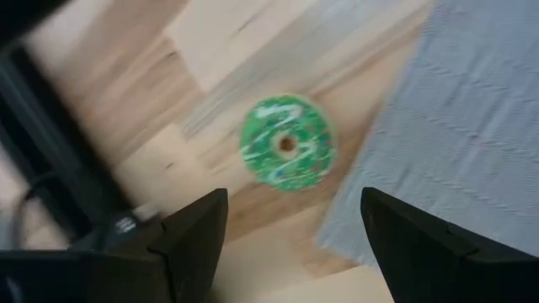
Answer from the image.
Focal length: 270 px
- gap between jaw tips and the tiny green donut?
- Around 0.039 m
